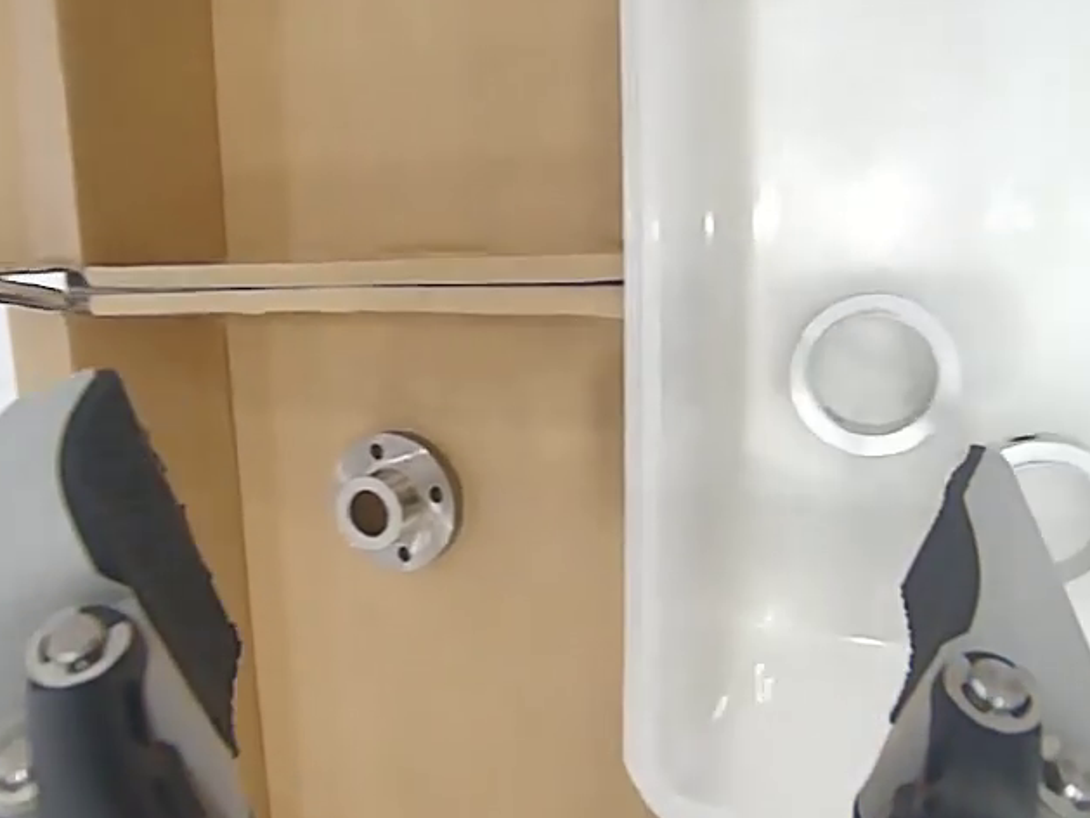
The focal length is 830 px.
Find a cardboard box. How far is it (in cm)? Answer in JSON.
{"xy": [401, 7], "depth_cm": 30.0}
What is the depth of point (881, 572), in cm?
26.5
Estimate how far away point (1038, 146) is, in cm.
23.1
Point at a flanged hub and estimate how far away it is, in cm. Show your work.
Pixel: (390, 501)
Edge pixels: (398, 430), (398, 571)
Size in pixels = 571 - 430 = 141 px
Physical size ≈ 5.6 cm
Distance = focal length · physical size / size in pixels = 830 · 5.6 / 141 = 33.0 cm
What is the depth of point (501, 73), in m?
0.288
